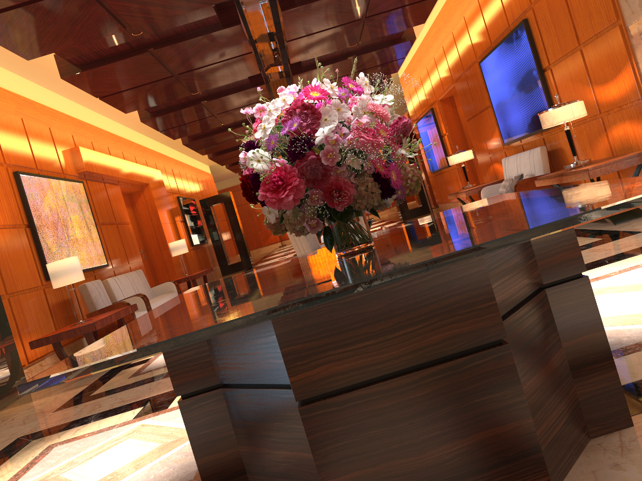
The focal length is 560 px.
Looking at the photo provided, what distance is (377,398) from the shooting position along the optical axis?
4.27ft

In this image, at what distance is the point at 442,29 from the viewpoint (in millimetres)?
10755

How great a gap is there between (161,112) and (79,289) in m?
3.42

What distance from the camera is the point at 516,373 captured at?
4.28 feet

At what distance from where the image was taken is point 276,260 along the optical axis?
1697 cm

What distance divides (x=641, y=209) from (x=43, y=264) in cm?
687

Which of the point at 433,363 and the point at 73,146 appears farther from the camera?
the point at 73,146

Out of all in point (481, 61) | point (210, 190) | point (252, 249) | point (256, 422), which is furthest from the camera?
point (252, 249)

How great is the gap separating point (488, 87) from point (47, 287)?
7.23 meters

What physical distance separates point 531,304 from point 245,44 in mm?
6193

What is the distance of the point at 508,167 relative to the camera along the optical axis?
8667 millimetres

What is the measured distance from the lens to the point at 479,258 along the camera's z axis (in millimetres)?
1302

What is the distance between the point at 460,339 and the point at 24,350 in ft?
20.4

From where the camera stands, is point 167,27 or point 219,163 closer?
point 167,27

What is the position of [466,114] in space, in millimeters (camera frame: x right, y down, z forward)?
(2832, -2019, 10839)

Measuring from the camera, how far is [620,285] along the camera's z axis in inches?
128

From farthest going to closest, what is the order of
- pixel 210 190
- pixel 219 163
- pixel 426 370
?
pixel 210 190 → pixel 219 163 → pixel 426 370

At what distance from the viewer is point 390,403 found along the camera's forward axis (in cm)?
130

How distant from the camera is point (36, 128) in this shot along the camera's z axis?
26.5ft

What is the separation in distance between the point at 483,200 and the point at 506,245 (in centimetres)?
152

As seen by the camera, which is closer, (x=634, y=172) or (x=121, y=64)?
(x=634, y=172)

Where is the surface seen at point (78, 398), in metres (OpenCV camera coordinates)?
(-2.10, 1.56, 4.81)

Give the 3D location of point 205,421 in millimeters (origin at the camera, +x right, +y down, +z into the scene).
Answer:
(-351, 622, 1697)
